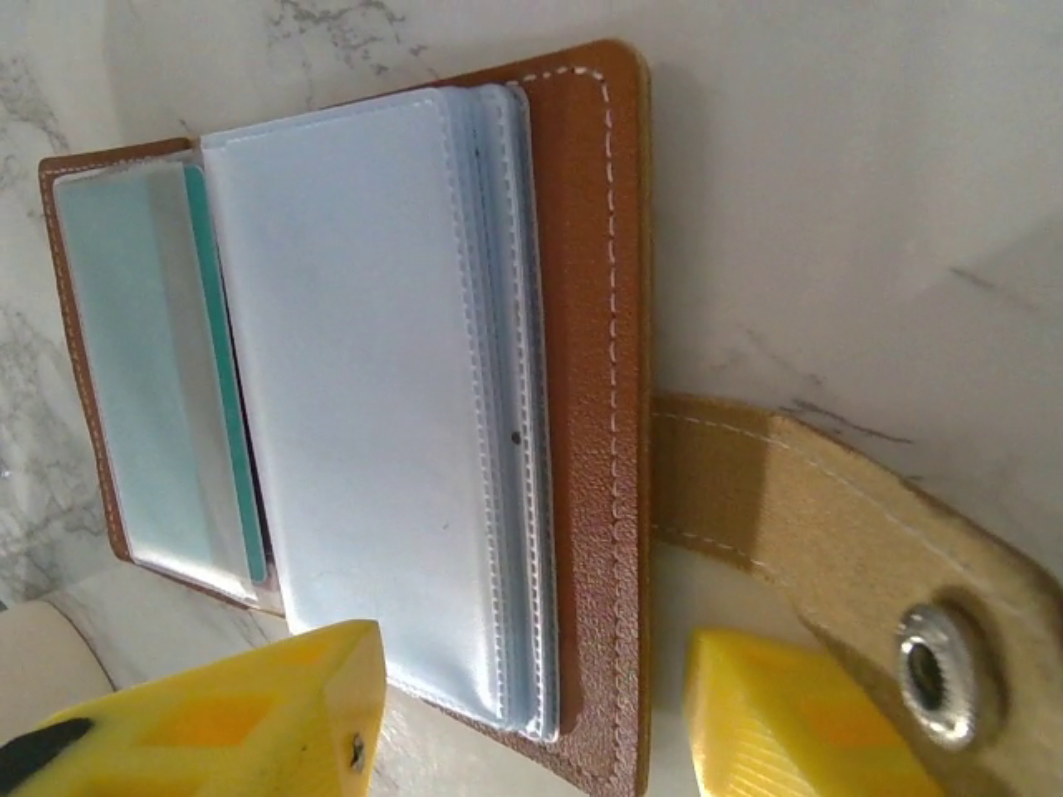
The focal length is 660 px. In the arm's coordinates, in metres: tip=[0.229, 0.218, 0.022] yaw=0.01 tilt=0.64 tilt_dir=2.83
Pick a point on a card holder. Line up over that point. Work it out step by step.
Card holder: pixel (588, 334)
Where the gripper would land: (544, 648)
Offset right in the image ≈ 0.007 m
Offset up in the image ≈ 0.046 m
Image right, in the arm's axes = (cos(yaw), sin(yaw)) = (cos(0.01), sin(0.01)) = (1.000, 0.010)
Image up, in the arm's axes = (-sin(yaw), cos(yaw)) = (-0.010, 1.000)
Move = offset right · image right + offset up · image up = 0.007 · (1.000, 0.010) + 0.046 · (-0.010, 1.000) = (0.007, 0.046) m
Goal = tip + move = (0.229, 0.218) + (0.007, 0.046) = (0.236, 0.264) m
Length of the move = √(0.007² + 0.046²) = 0.047 m
Lined up already (within 0.02 m)? 0.047 ≥ 0.02, so no
